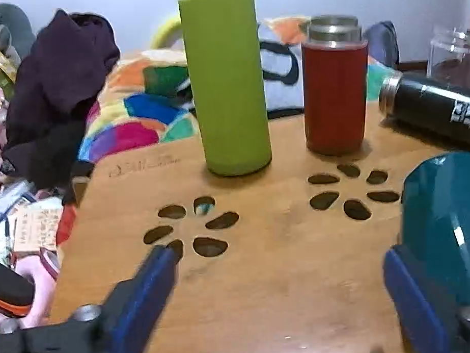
Which side of the tall green bottle at (227, 77) needs a block so the black flask at (469, 123) can't slide sideways into it, left or right, from the camera's view?
Answer: right
Tallying items from right to left across the image, does the tall green bottle at (227, 77) get tallied before the dark teal cup?
Answer: no
To reach the black flask at (469, 123) from the image centre, should the gripper move away from or towards the image's right edge?
Answer: towards
Raising the minimum range of a depth filter until one of the tall green bottle at (227, 77) or the dark teal cup is dropped, which goes first?
Answer: the dark teal cup
From the middle of the image, which direction, left or right, should a sideways sweep go so that it meets the dark teal cup on its way to the border?
Answer: right
With y growing downward, would a filter keeping objects whose y is greater than the y of the red flask at (335, 87) keep the dark teal cup?
Answer: yes
